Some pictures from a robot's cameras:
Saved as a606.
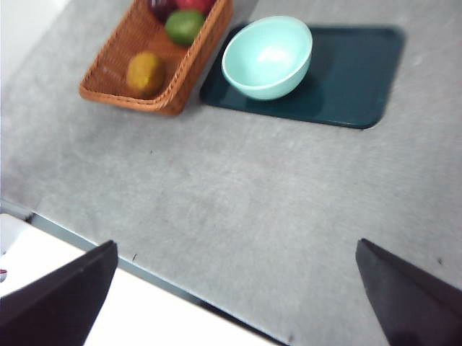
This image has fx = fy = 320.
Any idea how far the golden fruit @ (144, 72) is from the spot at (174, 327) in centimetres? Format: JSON {"answer_cm": 36.1}
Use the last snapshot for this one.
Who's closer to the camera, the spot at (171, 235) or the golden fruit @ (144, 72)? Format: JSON {"answer": "spot at (171, 235)"}
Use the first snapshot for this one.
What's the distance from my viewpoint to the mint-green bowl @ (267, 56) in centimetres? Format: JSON {"answer_cm": 47.9}
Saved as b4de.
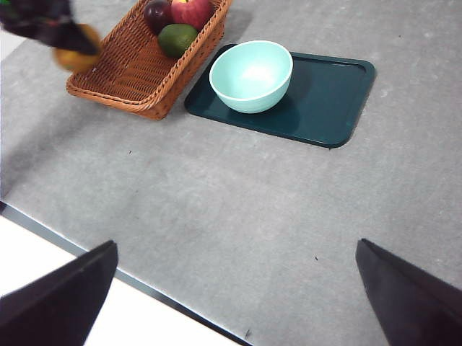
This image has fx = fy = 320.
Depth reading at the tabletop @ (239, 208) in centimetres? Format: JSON {"answer_cm": 41.6}
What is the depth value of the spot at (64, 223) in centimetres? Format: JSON {"answer_cm": 46.5}
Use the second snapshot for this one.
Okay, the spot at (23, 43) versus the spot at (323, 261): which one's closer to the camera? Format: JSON {"answer": "spot at (323, 261)"}
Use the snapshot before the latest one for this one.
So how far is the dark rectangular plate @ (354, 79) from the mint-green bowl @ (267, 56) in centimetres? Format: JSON {"answer_cm": 13.0}
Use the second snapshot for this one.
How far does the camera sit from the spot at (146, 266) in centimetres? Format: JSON {"answer_cm": 40.2}
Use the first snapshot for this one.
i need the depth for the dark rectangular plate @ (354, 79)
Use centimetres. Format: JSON {"answer_cm": 42.5}
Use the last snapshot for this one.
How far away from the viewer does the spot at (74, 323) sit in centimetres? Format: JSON {"answer_cm": 9.7}
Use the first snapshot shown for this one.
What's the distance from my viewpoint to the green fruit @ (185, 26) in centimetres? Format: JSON {"answer_cm": 51.2}
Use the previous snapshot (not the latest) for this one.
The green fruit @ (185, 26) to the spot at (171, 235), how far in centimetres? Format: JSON {"answer_cm": 32.4}
